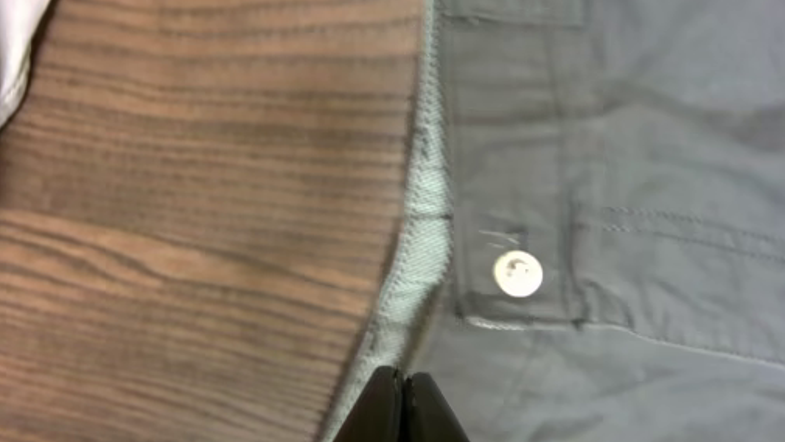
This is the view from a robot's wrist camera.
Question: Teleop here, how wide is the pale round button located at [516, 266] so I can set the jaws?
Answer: 0.018 meters

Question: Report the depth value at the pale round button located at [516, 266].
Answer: 0.181 meters

